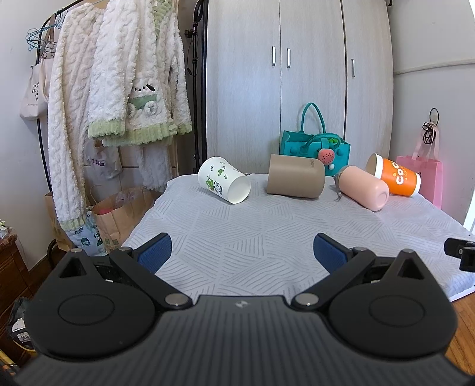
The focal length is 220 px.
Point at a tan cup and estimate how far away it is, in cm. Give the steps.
Pixel: (292, 176)
Opposite edges: (294, 196), (298, 157)
Size in pixels = √((298 − 294)² + (196 − 157)²) = 39 px
Real size ≈ 7.1 cm
Depth = focal length × real size ÷ size in pixels = 220 × 7.1 ÷ 39 = 40.1 cm
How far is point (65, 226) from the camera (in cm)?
63.2
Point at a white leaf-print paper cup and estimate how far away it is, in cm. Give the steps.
Pixel: (220, 177)
Opposite edges: (201, 166), (249, 193)
Size in pixels = √((249 − 201)² + (193 − 166)²) = 55 px
Real size ≈ 9.9 cm
Depth = focal length × real size ÷ size in pixels = 220 × 9.9 ÷ 55 = 39.6 cm
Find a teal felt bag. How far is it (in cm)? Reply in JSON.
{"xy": [296, 144], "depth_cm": 83.1}
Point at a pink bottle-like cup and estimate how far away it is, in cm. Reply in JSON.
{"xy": [362, 186], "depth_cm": 35.6}
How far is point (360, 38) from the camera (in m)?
0.86
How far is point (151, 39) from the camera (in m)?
0.58
